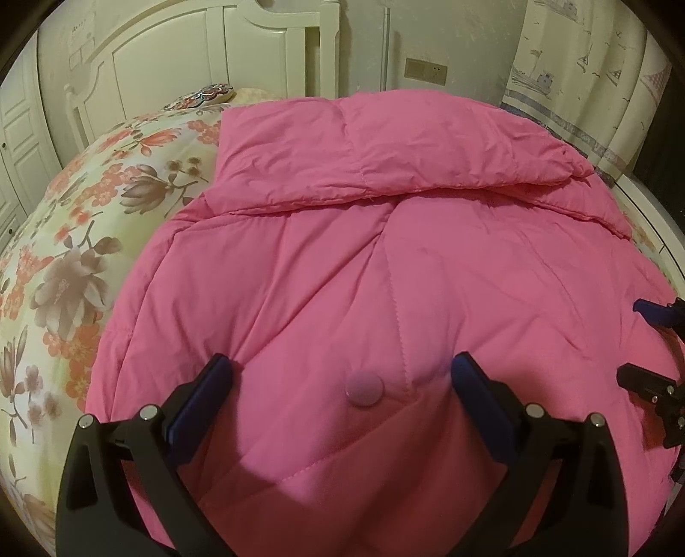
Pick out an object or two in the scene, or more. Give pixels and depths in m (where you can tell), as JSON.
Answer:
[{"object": "floral bedspread", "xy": [64, 257]}, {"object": "pink padded jacket", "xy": [385, 266], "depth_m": 0.132}, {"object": "pink snap button", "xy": [365, 389], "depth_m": 0.091}]

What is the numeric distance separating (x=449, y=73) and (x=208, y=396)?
1216mm

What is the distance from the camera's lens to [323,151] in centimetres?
17.6

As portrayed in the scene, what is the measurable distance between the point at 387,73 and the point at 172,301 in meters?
1.107

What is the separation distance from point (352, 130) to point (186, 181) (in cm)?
16.7

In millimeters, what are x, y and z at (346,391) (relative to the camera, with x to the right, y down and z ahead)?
(2, 40, 91)

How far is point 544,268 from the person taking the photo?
5.19 inches

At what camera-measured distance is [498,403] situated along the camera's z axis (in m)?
0.068

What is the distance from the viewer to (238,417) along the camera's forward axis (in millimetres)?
84

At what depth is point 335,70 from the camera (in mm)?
752

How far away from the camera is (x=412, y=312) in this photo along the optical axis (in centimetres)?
11.3

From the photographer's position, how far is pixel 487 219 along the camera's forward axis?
0.166 meters

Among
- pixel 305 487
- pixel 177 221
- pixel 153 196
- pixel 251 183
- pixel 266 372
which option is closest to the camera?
pixel 305 487

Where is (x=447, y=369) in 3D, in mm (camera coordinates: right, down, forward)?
(43, 36, 98)

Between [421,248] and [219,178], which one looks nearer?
[421,248]

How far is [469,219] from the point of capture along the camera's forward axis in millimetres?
161

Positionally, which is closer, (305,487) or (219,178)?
(305,487)

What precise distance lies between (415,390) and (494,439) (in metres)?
0.036
